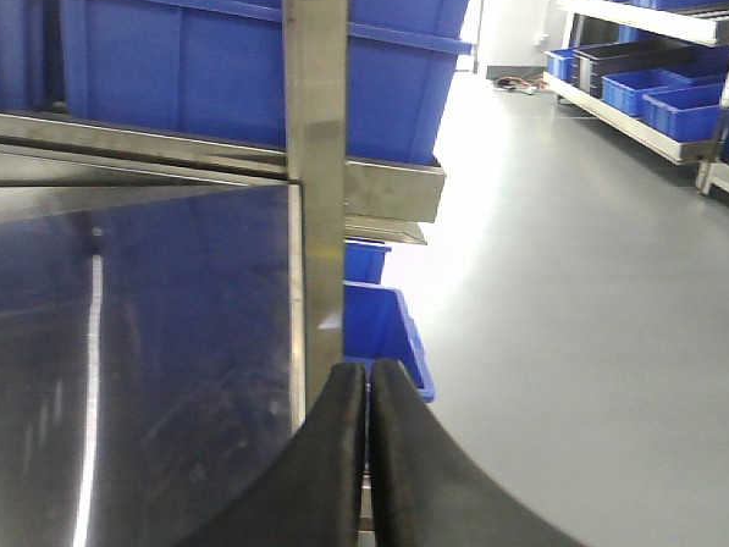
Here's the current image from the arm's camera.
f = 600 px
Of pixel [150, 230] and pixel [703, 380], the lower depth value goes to pixel [150, 230].
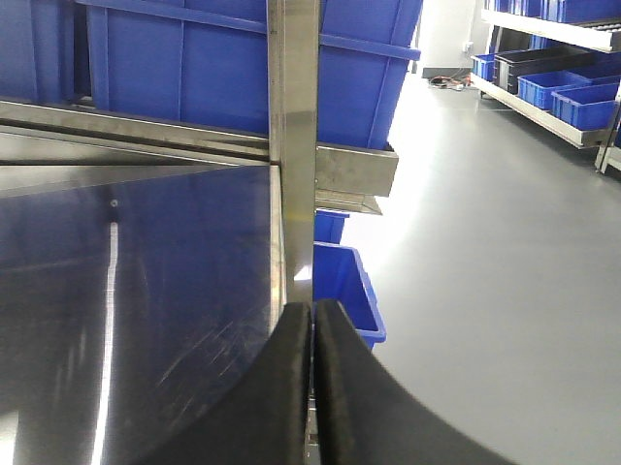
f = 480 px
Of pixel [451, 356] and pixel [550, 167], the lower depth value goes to pixel [451, 356].
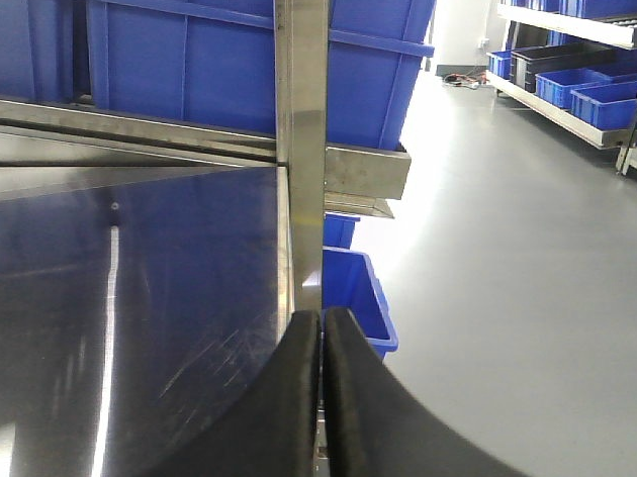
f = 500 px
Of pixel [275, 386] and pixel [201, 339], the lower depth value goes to pixel [275, 386].
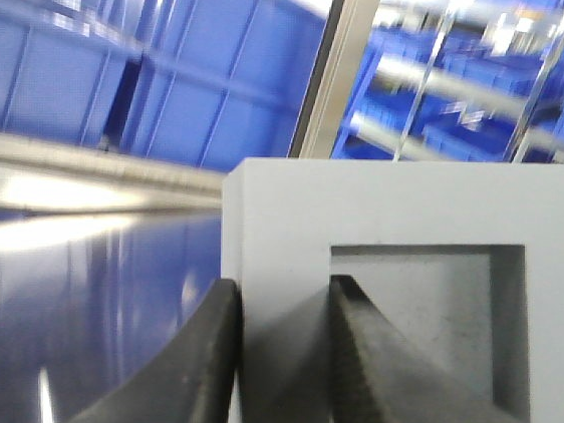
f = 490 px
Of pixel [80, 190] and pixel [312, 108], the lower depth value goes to pixel [80, 190].
